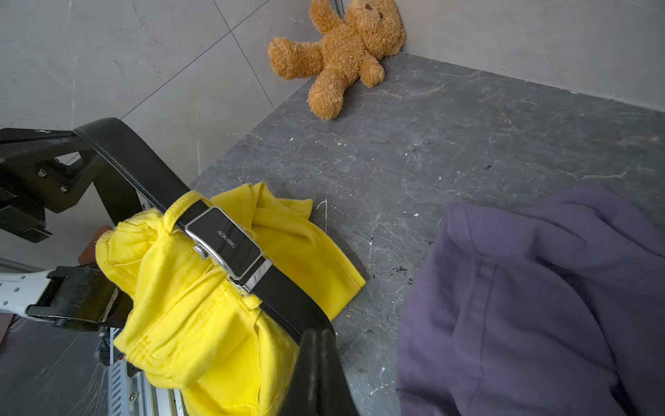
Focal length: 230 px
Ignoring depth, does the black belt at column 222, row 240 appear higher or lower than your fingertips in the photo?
higher
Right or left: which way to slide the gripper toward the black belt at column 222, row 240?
left
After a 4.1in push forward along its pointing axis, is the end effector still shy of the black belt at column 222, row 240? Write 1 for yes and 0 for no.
0
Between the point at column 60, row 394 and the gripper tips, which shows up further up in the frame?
the gripper tips
